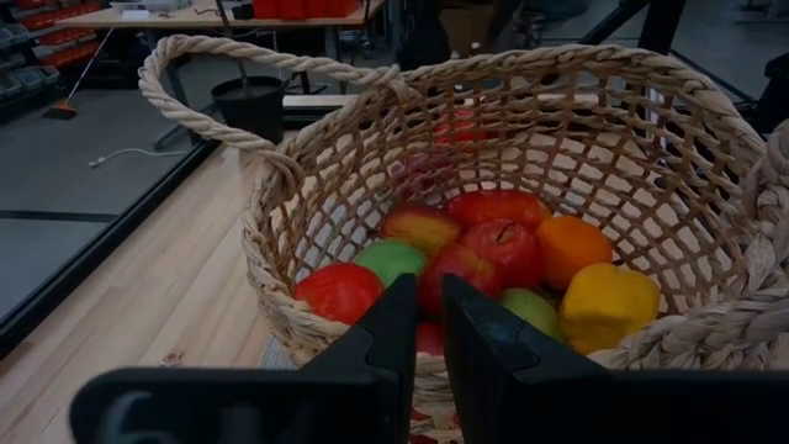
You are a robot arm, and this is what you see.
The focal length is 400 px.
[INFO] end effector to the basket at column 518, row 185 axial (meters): 0.279
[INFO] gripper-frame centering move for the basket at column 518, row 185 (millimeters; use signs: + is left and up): (-105, -38)
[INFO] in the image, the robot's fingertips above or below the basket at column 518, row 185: below
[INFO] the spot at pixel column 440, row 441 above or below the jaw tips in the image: below
